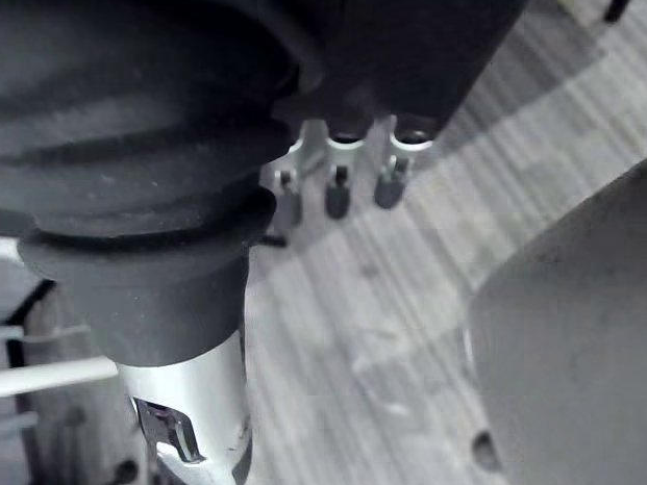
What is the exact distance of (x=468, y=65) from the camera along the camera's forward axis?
0.269ft

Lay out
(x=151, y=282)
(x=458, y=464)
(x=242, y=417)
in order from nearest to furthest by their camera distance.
1. (x=151, y=282)
2. (x=242, y=417)
3. (x=458, y=464)

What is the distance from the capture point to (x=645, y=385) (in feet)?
0.41

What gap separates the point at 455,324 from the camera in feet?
1.94

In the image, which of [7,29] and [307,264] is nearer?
[7,29]

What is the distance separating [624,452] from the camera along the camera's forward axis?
12.8 cm

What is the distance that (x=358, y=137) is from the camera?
12.0cm

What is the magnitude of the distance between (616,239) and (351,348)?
22.58 inches

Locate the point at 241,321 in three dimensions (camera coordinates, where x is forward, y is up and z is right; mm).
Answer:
(80, -20, -21)

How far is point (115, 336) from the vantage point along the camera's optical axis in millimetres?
64

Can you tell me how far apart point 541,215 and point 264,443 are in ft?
2.50

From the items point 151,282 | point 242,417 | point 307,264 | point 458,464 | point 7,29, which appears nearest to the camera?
point 7,29

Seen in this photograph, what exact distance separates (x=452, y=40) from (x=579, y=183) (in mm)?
623

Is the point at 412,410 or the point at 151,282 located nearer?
the point at 151,282

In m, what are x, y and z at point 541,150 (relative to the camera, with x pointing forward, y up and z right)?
(0.580, 0.164, 0.386)

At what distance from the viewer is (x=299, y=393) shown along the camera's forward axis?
70.8cm

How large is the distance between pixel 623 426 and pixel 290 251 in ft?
2.24

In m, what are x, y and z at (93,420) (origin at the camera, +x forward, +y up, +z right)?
(0.950, -0.570, -0.736)

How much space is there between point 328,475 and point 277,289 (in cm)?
42.0

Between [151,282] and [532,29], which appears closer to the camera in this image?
[151,282]

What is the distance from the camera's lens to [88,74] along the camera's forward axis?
1.53 inches

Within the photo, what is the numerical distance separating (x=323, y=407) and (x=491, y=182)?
57.5 centimetres

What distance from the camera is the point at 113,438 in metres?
0.90
